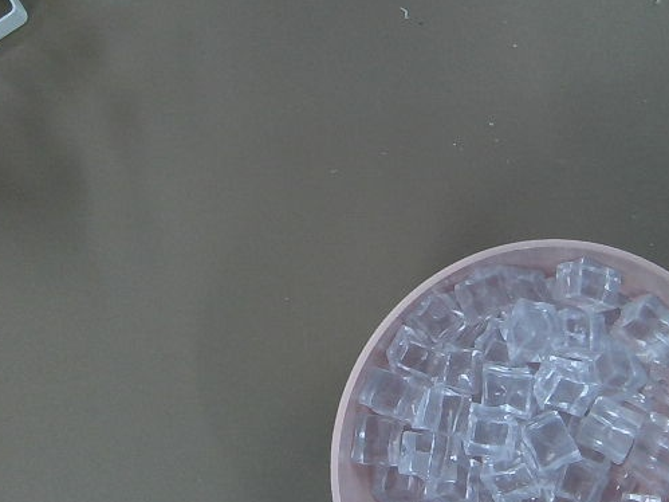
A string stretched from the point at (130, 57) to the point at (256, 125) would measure 9 cm.
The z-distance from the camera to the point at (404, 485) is 31 cm.
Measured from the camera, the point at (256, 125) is 38 cm away.
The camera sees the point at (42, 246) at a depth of 38 cm.
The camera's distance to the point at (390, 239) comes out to 37 cm.
